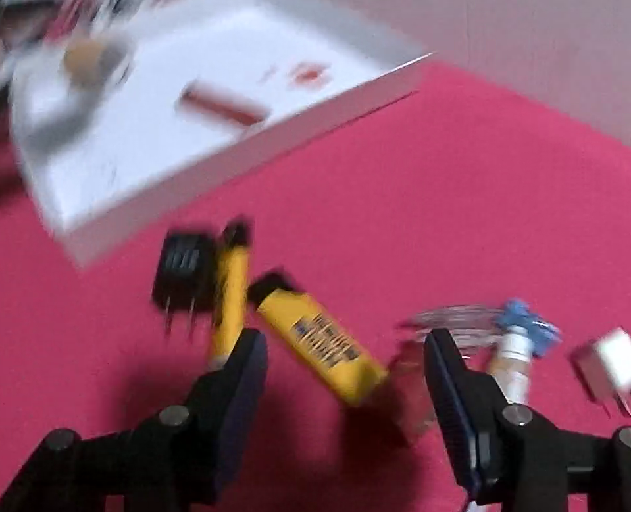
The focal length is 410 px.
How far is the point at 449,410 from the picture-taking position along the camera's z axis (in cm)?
8.6

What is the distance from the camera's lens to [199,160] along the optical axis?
0.21 meters

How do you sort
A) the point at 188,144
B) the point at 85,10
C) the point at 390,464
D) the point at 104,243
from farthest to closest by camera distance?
the point at 85,10 → the point at 188,144 → the point at 104,243 → the point at 390,464

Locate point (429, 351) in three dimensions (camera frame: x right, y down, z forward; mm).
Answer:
(31, 27, 107)

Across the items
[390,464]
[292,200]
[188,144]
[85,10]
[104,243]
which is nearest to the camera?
[390,464]

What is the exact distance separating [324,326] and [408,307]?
0.160 feet

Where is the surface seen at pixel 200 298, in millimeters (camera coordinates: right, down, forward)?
(-55, 20, 187)

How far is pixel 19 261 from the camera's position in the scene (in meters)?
0.21

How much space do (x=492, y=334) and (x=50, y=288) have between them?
239 mm

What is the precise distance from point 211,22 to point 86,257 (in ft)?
1.04

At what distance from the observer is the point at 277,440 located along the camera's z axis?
0.540 ft

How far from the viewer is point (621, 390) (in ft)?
0.49

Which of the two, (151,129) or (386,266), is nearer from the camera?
(386,266)

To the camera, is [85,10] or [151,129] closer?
[151,129]

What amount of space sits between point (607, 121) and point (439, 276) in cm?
26.9

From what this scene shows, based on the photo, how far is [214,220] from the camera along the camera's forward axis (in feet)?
0.76

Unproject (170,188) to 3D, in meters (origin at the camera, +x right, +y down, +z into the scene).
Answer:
(-0.081, -0.037, 0.213)

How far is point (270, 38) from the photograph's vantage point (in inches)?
14.30

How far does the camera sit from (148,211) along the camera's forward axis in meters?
0.22

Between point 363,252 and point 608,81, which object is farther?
point 608,81

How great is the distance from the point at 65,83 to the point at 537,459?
0.44m

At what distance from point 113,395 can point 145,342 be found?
0.106ft

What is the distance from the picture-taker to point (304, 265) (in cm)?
21.8
